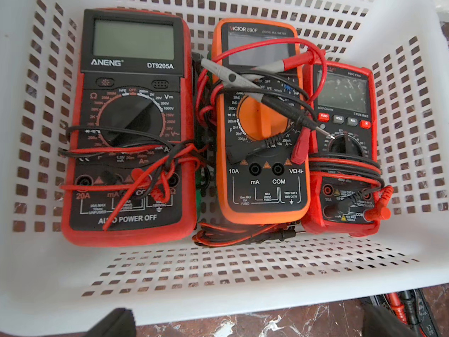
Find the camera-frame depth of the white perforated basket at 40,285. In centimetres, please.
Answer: 14.1 centimetres, roughly.
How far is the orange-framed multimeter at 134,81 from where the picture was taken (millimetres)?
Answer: Looks like 187 millimetres.
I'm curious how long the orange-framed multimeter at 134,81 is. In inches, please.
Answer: I'd say 7.1 inches.
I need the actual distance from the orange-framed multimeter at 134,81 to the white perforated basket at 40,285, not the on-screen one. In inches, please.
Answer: My estimate is 5.7 inches.
